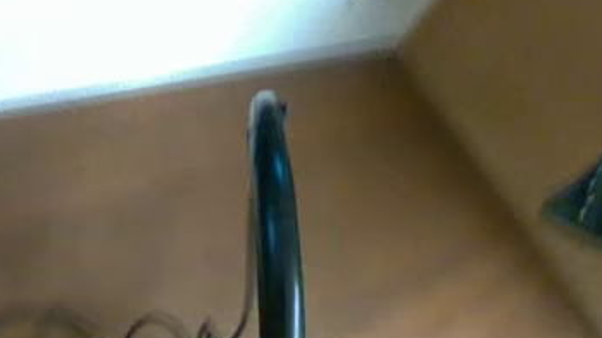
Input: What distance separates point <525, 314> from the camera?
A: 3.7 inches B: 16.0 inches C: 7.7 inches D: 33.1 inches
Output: D
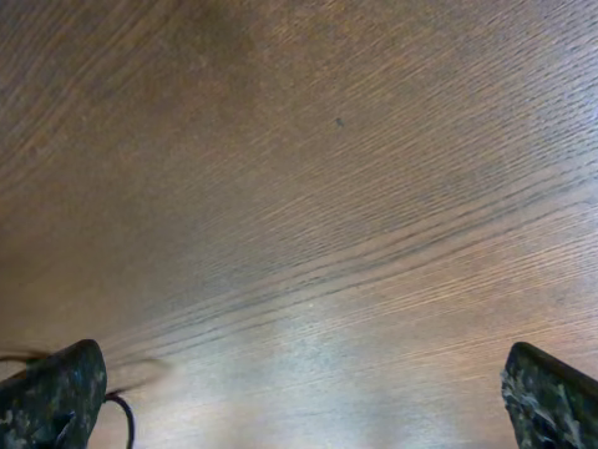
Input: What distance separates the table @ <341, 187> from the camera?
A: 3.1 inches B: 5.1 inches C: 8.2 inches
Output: C
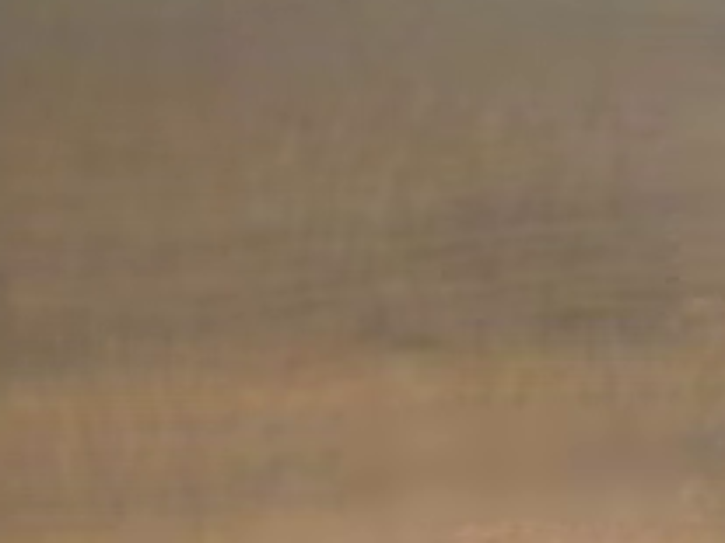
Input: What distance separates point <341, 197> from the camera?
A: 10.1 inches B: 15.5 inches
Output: B
